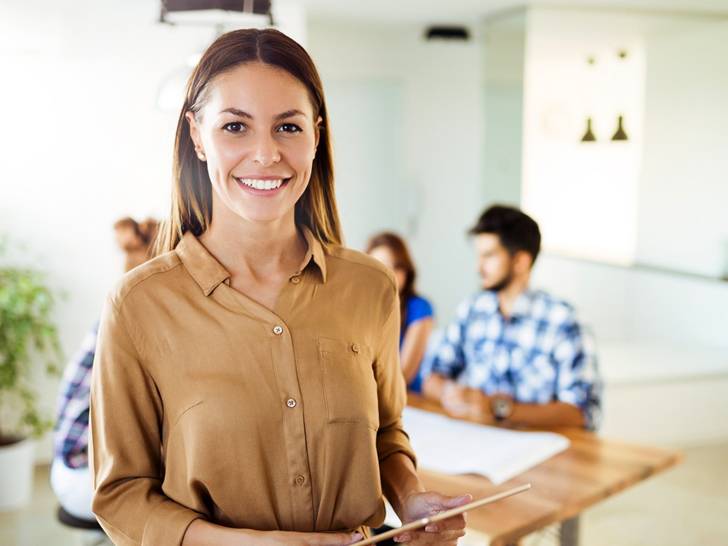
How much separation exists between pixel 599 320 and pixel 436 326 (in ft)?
4.36

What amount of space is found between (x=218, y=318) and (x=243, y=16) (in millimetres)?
2604

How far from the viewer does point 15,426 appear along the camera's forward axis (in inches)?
160

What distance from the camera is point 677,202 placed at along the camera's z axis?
475 cm

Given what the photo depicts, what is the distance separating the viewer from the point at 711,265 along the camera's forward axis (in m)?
4.67

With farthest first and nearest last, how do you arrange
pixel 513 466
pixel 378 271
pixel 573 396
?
1. pixel 573 396
2. pixel 513 466
3. pixel 378 271

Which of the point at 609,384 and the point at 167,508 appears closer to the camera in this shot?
the point at 167,508

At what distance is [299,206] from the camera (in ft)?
3.97

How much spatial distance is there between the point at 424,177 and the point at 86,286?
2.69 m

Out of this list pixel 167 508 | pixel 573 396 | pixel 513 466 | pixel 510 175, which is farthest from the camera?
pixel 510 175

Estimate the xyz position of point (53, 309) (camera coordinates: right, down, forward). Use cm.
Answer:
(-162, 19, 409)

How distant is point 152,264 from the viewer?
107cm

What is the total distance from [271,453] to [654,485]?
3393mm

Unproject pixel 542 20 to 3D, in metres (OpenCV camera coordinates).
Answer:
(1.06, -1.50, 4.73)

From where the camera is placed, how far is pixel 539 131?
15.7 ft

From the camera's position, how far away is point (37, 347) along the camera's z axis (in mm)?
3765

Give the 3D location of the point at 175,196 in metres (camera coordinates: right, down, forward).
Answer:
(-0.28, -0.11, 1.15)

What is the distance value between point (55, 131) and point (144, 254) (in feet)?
6.32

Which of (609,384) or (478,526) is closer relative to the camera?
(478,526)

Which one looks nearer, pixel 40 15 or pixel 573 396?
pixel 573 396

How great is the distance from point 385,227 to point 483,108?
3.96 ft

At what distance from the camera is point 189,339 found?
104 cm

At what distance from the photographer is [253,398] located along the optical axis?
1036 mm
